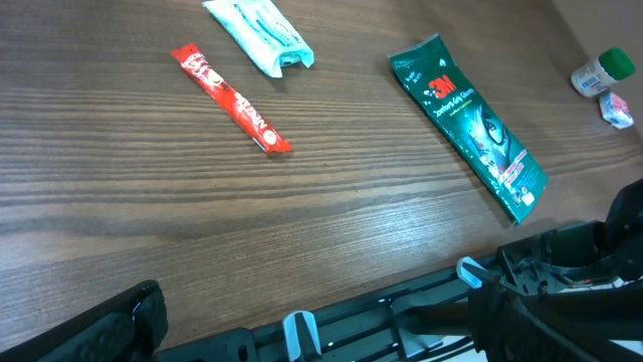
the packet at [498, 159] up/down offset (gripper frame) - Down 4.0 inches
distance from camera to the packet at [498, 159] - 18.1 inches
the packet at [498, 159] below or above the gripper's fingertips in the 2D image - Above
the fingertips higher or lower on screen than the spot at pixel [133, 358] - Higher
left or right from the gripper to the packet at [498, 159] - Right
